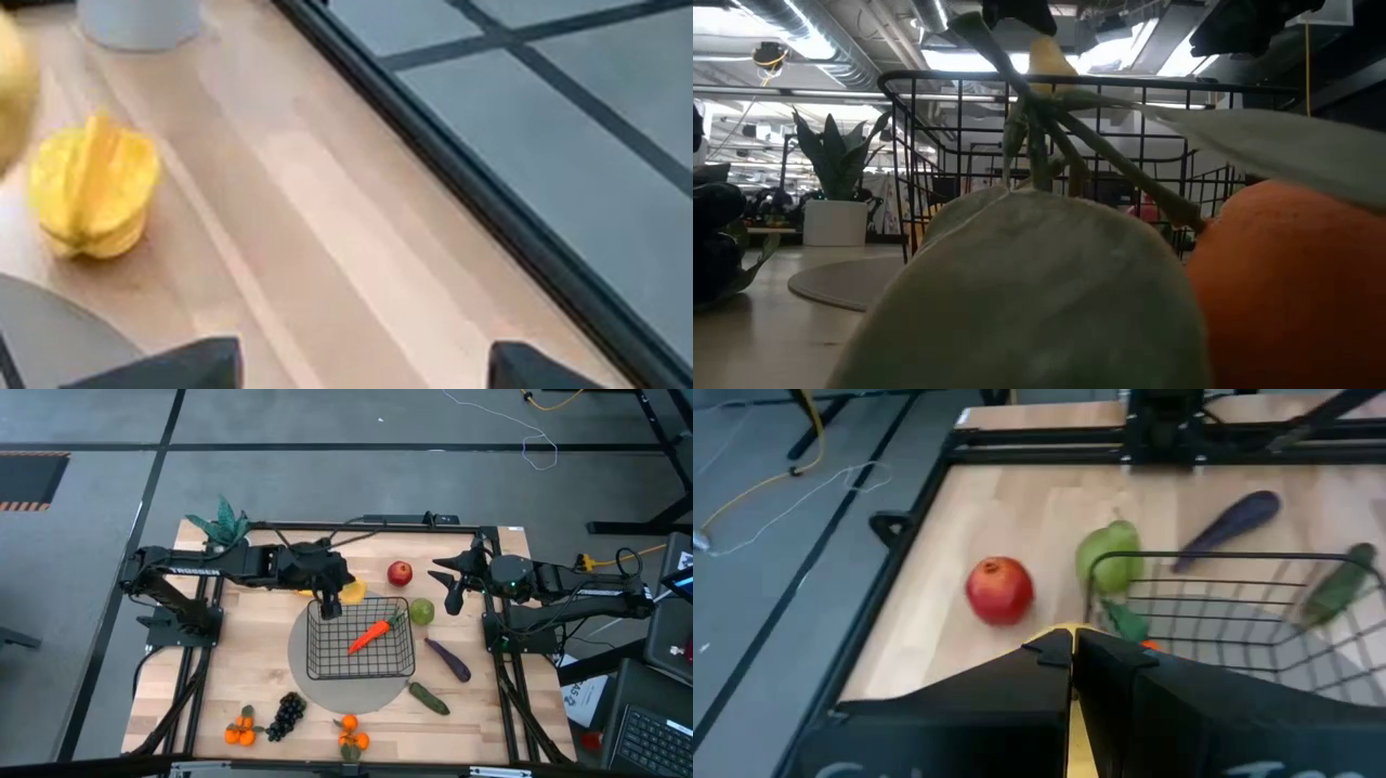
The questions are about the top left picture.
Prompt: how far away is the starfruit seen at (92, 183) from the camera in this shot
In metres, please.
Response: around 0.492 m

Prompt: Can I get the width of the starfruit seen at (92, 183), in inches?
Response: around 3.0 in

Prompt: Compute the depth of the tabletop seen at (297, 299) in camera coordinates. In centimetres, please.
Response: around 50.3 cm

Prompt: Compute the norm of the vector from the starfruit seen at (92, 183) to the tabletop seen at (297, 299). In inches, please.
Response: around 5.1 in

